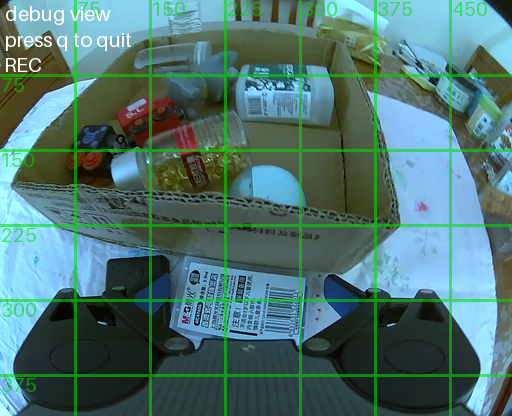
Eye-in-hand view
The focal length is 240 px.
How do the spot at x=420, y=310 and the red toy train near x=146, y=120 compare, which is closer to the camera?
Should be the spot at x=420, y=310.
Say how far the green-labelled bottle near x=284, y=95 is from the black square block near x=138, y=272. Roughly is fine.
7 inches
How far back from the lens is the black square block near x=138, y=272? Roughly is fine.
6 inches.
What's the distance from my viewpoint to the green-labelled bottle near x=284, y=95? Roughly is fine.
The camera is 7 inches from the green-labelled bottle near x=284, y=95.
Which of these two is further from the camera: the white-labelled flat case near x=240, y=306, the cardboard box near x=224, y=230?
I'd go with the white-labelled flat case.
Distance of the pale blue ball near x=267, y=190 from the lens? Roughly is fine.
It's 6 inches away.
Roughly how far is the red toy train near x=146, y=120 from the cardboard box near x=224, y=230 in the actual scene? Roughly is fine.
Roughly 5 inches.
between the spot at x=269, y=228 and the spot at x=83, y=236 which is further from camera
The spot at x=83, y=236 sits farther back.
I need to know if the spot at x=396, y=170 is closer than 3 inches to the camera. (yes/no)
no
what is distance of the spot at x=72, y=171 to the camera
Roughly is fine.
Maybe 7 inches.
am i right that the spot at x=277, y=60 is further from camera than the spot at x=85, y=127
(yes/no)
yes
